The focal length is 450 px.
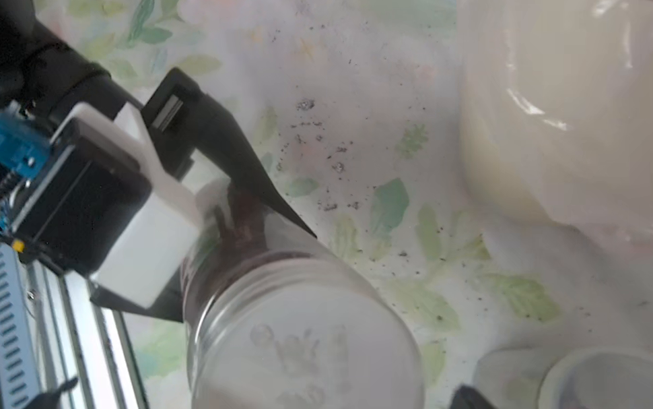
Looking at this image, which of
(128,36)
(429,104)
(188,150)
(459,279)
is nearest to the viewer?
(188,150)

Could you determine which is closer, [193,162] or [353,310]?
[353,310]

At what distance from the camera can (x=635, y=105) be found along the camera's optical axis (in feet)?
0.535

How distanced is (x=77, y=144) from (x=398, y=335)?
0.306 ft

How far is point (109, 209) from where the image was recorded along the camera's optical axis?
0.362ft

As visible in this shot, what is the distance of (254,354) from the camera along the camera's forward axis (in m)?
0.113

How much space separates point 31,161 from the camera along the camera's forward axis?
11.0cm

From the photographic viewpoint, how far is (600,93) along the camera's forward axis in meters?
0.167

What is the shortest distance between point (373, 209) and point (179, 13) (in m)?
0.306

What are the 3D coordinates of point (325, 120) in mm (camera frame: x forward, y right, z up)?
(435, -4, 76)

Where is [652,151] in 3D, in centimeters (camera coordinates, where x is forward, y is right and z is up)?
(17.7, 11.0, 1.9)

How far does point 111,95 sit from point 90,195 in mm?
102

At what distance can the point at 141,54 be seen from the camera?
0.480m

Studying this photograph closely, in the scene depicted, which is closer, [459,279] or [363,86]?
[459,279]

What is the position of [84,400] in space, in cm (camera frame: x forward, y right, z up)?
(39.5, -22.0, -16.4)

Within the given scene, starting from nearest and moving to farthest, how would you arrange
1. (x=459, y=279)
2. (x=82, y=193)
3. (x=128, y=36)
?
(x=82, y=193), (x=459, y=279), (x=128, y=36)

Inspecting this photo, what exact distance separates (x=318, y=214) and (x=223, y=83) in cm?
16.7

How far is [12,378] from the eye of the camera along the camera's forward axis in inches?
15.96

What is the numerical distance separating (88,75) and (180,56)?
1.004ft

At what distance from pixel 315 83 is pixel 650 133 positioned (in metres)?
0.312

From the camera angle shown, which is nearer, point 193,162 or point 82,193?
point 82,193

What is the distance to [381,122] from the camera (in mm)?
428

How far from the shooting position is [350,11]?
0.461m
